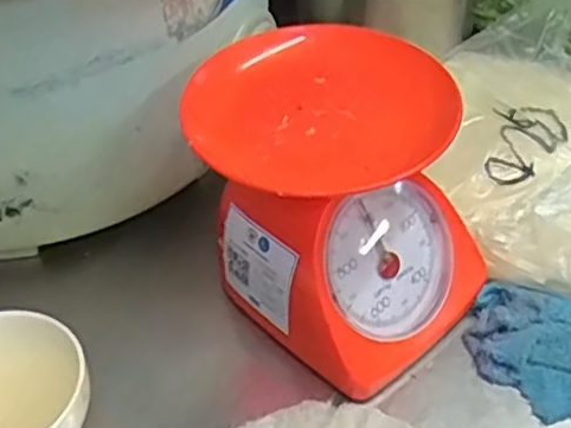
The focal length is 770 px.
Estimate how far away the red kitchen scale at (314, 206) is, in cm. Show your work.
Endpoints: (353, 26), (353, 400)
Actual size ≈ 24.6 cm
Apparent size = 400 - 26 = 374 px
Depth = focal length · actual size / apparent size = 770 · 24.6 / 374 = 50.6 cm
